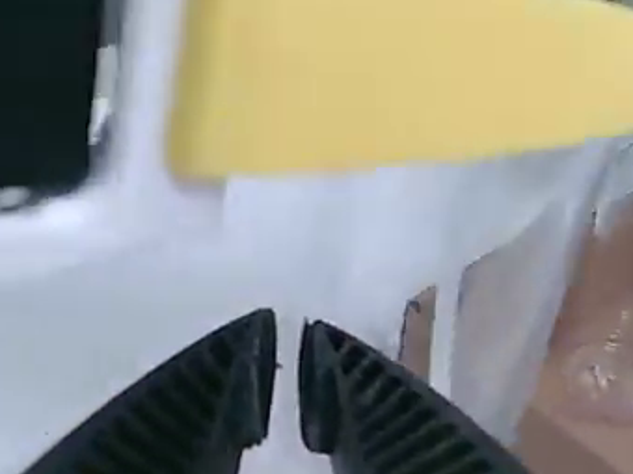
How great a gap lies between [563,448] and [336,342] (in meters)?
0.120

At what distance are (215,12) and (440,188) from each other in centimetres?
34.3

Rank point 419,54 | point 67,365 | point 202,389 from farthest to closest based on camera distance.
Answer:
point 67,365
point 202,389
point 419,54

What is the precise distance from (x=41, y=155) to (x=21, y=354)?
24.3cm

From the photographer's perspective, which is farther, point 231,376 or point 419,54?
point 231,376

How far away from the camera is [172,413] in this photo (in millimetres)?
109

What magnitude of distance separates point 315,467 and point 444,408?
0.534 ft

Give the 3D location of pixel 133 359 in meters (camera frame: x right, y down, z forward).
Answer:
(-0.065, 0.044, 0.301)

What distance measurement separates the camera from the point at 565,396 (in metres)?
0.300

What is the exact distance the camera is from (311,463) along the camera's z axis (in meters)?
0.267

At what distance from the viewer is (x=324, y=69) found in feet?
0.270

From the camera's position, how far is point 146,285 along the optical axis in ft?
1.102

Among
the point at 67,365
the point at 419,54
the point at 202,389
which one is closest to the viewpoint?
the point at 419,54

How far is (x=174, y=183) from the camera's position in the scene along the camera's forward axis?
0.272 ft

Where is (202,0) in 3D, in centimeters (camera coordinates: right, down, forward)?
(-1.0, -2.1, 7.6)

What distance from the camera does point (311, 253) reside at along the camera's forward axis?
1.186 feet

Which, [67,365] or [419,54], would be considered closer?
[419,54]

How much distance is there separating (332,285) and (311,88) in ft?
0.865

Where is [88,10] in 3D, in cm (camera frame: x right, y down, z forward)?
(-2.0, -2.0, 7.4)

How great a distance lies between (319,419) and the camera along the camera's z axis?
126 millimetres

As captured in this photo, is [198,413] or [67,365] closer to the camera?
[198,413]

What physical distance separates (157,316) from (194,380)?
209 mm

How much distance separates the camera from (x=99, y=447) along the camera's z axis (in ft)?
0.335
